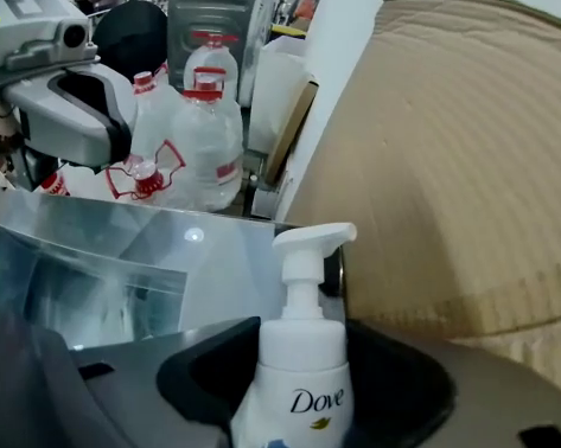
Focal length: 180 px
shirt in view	False
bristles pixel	Not in this picture
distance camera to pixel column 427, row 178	7.3 cm
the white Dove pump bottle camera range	6.1 cm
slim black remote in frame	False
